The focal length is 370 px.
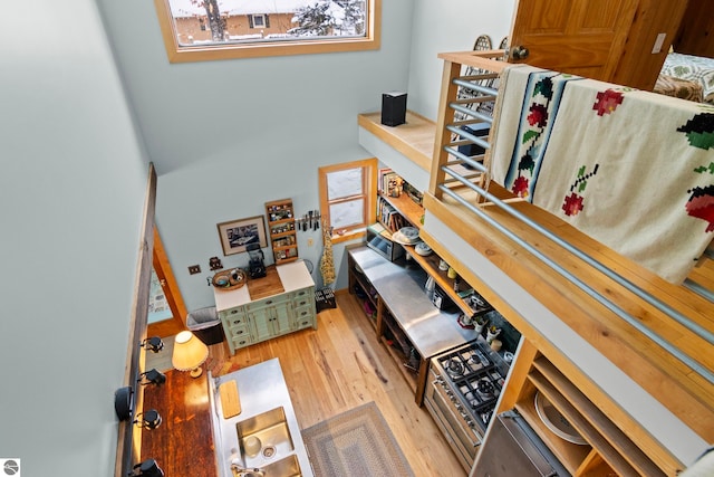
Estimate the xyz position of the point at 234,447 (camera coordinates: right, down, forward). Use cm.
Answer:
(-97, 166, 295)

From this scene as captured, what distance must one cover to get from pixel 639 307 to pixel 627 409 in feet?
1.26

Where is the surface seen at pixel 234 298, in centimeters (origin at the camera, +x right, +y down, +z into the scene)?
(-137, 67, 414)

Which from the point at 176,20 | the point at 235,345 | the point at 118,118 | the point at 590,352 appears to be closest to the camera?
the point at 590,352

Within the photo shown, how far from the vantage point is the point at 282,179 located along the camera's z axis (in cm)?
411

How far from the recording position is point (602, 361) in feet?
4.63

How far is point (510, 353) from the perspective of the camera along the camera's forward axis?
3.25 m

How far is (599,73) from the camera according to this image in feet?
7.10

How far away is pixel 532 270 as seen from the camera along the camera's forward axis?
5.40ft

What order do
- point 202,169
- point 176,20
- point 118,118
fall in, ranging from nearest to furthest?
point 118,118 < point 176,20 < point 202,169

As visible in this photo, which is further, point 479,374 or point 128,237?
point 479,374

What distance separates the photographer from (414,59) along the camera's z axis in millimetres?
3861

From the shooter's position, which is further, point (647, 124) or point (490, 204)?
point (490, 204)

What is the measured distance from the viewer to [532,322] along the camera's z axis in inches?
68.6

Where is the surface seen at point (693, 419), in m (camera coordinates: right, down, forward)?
(1.03, 0.55, 1.13)

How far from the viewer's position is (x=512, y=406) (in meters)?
2.44

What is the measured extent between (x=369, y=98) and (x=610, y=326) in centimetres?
328

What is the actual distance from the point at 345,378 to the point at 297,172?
7.74ft

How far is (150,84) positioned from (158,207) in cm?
116

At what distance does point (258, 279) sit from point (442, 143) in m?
3.04

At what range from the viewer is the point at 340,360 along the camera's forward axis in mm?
4367

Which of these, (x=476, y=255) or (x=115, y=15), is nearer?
(x=476, y=255)

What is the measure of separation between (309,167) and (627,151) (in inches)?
131
